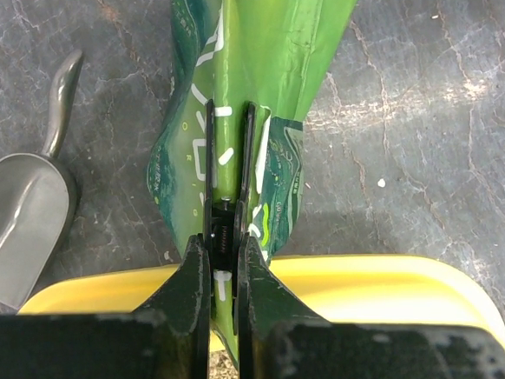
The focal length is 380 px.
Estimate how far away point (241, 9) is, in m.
0.142
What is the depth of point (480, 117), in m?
0.319
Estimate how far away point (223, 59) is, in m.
0.132
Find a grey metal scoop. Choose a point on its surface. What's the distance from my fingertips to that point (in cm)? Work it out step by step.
Where the fingertips would meet: at (227, 243), depth ≈ 14.9 cm
Grey metal scoop: at (29, 190), depth ≈ 35.4 cm
Ahead = object depth − fingertip depth = 35.4 − 14.9 = 20.5 cm
Right of the fingertips ≈ -19.0 cm
Down from the fingertips ≈ -2.4 cm
Straight-line distance = √(ahead² + right² + down²) = √(20.5² + (-19.0)² + (-2.4)²) = 28.1 cm
